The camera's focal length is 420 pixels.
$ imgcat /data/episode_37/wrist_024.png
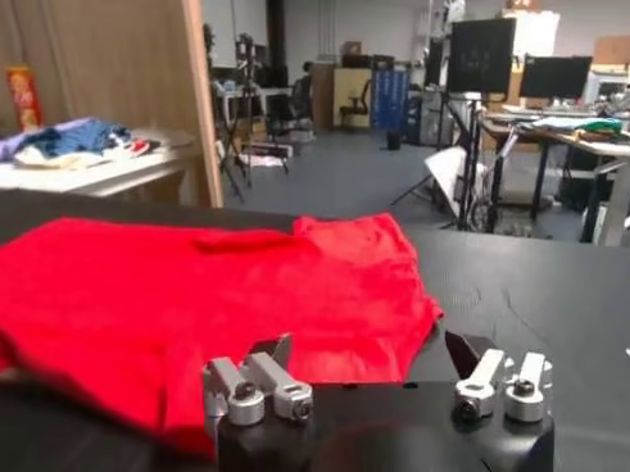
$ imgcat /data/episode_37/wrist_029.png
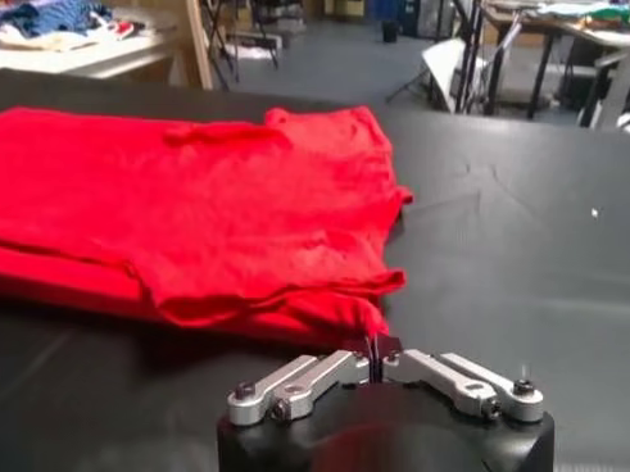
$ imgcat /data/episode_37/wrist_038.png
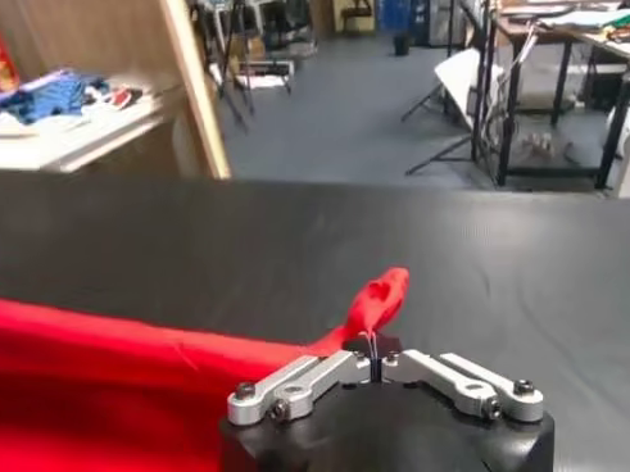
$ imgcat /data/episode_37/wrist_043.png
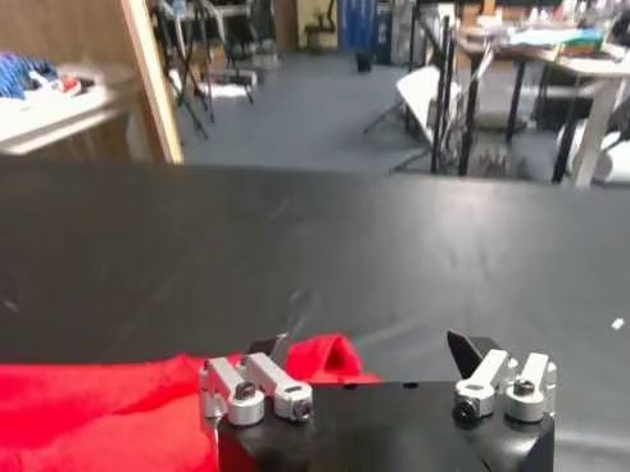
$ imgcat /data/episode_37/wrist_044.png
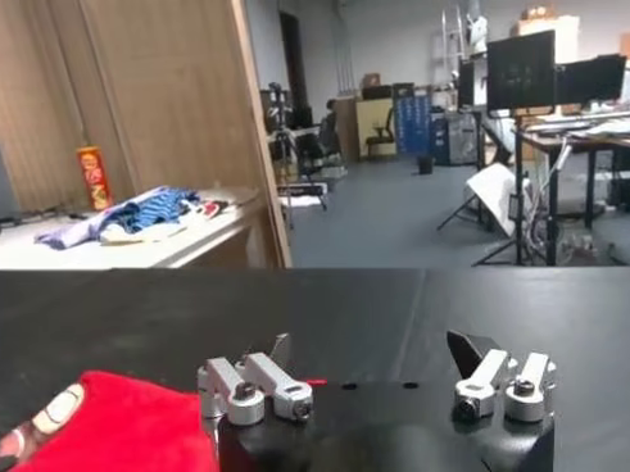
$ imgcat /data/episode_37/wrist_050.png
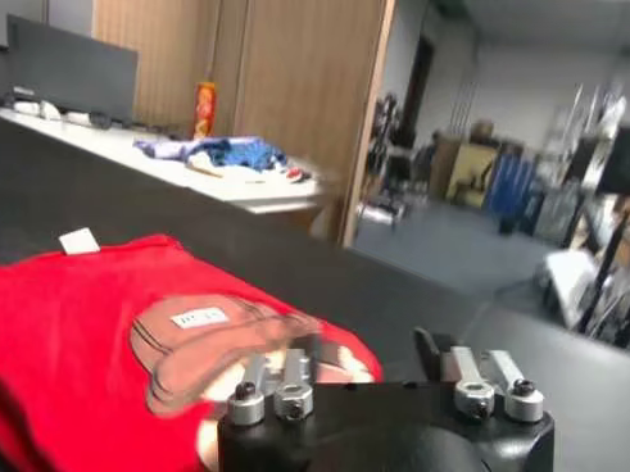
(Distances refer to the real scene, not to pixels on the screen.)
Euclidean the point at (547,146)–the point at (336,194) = 659 centimetres
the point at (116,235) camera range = 51 centimetres
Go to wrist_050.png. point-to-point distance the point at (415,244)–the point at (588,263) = 158 centimetres
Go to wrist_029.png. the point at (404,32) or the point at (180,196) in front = the point at (180,196)
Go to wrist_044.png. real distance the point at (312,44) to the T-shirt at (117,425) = 758 centimetres
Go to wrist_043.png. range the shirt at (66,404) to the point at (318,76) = 558 centimetres
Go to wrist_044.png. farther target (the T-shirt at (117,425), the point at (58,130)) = the point at (58,130)
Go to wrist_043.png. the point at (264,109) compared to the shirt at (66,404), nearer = the shirt at (66,404)
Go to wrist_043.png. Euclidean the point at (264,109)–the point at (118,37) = 278 centimetres
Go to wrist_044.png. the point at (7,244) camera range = 117 centimetres
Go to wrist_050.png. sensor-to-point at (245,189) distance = 96 centimetres
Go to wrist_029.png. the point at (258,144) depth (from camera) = 46 centimetres
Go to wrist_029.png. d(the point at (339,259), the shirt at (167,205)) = 17 centimetres
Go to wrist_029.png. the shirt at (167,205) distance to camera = 37 centimetres
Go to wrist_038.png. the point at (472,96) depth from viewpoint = 296 centimetres
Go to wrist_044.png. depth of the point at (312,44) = 712 centimetres
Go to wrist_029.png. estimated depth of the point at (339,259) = 28 centimetres
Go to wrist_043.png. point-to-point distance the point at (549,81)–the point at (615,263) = 363 centimetres
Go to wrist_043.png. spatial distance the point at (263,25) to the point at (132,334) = 647 centimetres
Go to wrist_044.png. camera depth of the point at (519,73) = 190 centimetres
